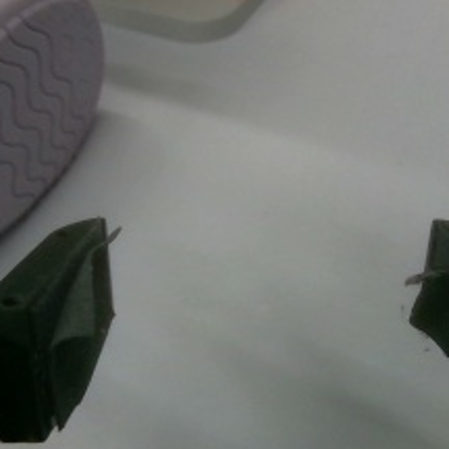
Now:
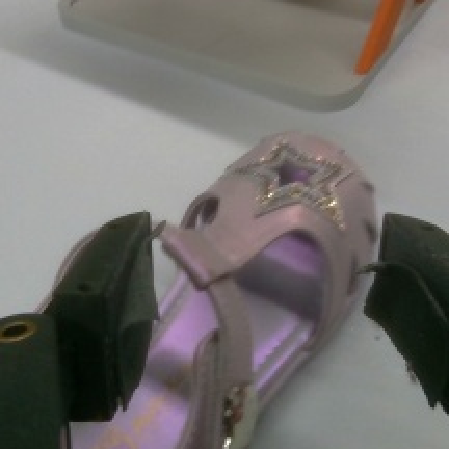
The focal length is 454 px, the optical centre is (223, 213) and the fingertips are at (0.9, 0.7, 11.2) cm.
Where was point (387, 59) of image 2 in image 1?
out of view
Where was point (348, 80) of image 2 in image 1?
[226, 4]
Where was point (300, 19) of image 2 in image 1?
out of view
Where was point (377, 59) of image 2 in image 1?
out of view
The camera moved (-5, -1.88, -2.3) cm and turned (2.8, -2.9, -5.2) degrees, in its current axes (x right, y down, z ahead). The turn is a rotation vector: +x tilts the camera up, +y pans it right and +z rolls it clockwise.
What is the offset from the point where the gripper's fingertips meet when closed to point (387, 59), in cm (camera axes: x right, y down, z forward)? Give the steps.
Same point in image 1: out of view, so can't triangulate
Estimated depth ≈ 29.2 cm
Right of the camera = (x - centre x) · depth / focal length = (387 - 223) · 29.2 / 454 = 10.5 cm
Down from the camera = (y - centre y) · depth / focal length = (59 - 213) · 29.2 / 454 = -9.9 cm
From the fingertips = (right, down, depth) - fingertips = (10.5, -9.9, 29.2) - (0.9, 0.7, 11.2) = (9.6, -10.6, 18.0) cm
Between the fingers? no
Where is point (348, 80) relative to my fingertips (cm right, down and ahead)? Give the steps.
Same point in image 1: (226, 4)
Lens distortion: small
Corrected for the turn = (226, 4) rotated by (-2.8, 2.9, 5.2) degrees = (266, 32)
Disparity in x = 266 - 348 = -82 px
Pixels from centre = 266 - 223 = 43 px
Depth = (focal length · move right - pixels from centre · move ahead) / disparity = (454 · (-5) - 43 · (-2.3)) / (-82) = (-2270 - (-98.9)) / (-82) = -2171.1 / (-82) = 26.5 cm
Right of the camera = (x - centre x) · depth / focal length = (348 - 223) · 26.5 / 454 = 7.3 cm
Down from the camera = (y - centre y) · depth / focal length = (80 - 213) · 26.5 / 454 = -7.8 cm
From the fingertips = (right, down, depth) - fingertips = (7.3, -7.8, 26.5) - (0.9, 0.7, 11.2) = (6.4, -8.5, 15.3) cm
Between the fingers? no
